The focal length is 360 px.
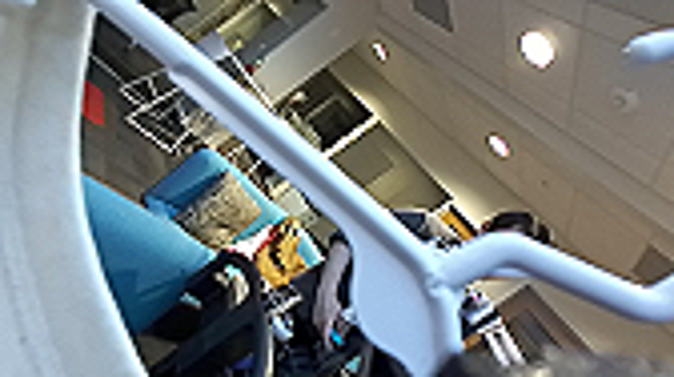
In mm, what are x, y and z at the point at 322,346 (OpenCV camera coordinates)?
(-25, 405, 979)

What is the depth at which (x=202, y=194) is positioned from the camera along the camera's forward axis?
171.0 centimetres

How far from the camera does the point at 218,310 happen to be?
88.8 cm

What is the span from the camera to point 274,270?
196.5cm

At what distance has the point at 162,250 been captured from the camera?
89.6 cm

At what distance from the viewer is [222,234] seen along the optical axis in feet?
5.89

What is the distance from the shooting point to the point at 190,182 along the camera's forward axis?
1.68 m

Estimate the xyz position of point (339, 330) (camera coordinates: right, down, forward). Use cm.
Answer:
(1.8, 35.6, 96.6)

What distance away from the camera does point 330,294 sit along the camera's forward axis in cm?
98.6

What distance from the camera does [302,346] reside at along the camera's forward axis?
3.345 feet

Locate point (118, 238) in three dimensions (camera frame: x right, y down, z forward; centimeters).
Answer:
(-48.5, 9.1, 81.3)

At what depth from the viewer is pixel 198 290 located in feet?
3.07
